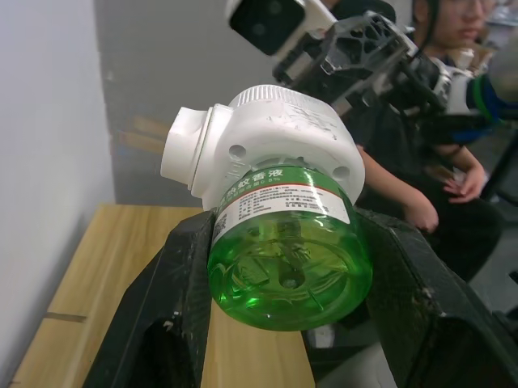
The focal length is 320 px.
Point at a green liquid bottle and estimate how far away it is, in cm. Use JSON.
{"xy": [282, 242], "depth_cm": 7.4}
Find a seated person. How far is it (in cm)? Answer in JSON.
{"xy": [454, 32], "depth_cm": 90.2}
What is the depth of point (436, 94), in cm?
26.1
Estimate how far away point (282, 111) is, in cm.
9.8
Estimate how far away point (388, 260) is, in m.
0.072
